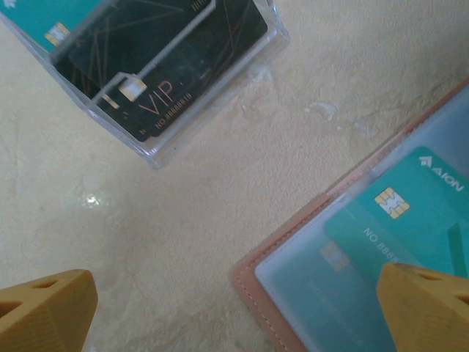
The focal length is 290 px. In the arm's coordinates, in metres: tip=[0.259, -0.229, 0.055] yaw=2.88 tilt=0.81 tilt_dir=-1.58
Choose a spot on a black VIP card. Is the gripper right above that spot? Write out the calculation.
Black VIP card: at (212, 48)
Going straight down, the gripper lands at: (255, 275)
Error right in the image ≈ -0.014 m
Error up in the image ≈ 0.107 m
Image right, in the arm's axes = (cos(yaw), sin(yaw)) = (cos(2.88), sin(2.88)) = (-0.966, 0.259)
Image up, in the arm's axes = (-sin(yaw), cos(yaw)) = (-0.259, -0.966)
Move = error right × image right + error up × image up = -0.014 × (-0.966, 0.259) + 0.107 × (-0.259, -0.966) = (-0.014, -0.107) m
Target = tip + move = (0.259, -0.229) + (-0.014, -0.107) = (0.245, -0.336) m
Length of the move = √((-0.014)² + (-0.107)²) = 0.108 m
Lined up (within 0.02 m)? 0.108 ≥ 0.02, so no
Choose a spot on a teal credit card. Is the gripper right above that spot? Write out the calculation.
Teal credit card: at (409, 219)
Going straight down, the gripper lands at: (255, 275)
Error right in the image ≈ 0.063 m
Error up in the image ≈ 0.022 m
Image right, in the arm's axes = (cos(yaw), sin(yaw)) = (cos(2.88), sin(2.88)) = (-0.966, 0.259)
Image up, in the arm's axes = (-sin(yaw), cos(yaw)) = (-0.259, -0.966)
Move = error right × image right + error up × image up = 0.063 × (-0.966, 0.259) + 0.022 × (-0.259, -0.966) = (-0.067, -0.005) m
Target = tip + move = (0.259, -0.229) + (-0.067, -0.005) = (0.192, -0.234) m
Length of the move = √((-0.067)² + (-0.005)²) = 0.067 m
Lined up (within 0.02 m)? 0.067 ≥ 0.02, so no
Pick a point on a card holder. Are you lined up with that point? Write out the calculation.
Card holder: at (443, 121)
Going straight down, the gripper lands at: (255, 275)
Error right in the image ≈ 0.084 m
Error up in the image ≈ 0.064 m
Image right, in the arm's axes = (cos(yaw), sin(yaw)) = (cos(2.88), sin(2.88)) = (-0.966, 0.259)
Image up, in the arm's axes = (-sin(yaw), cos(yaw)) = (-0.259, -0.966)
Move = error right × image right + error up × image up = 0.084 × (-0.966, 0.259) + 0.064 × (-0.259, -0.966) = (-0.098, -0.040) m
Target = tip + move = (0.259, -0.229) + (-0.098, -0.040) = (0.161, -0.269) m
Length of the move = √((-0.098)² + (-0.040)²) = 0.106 m
Lined up (within 0.02 m)? 0.106 ≥ 0.02, so no
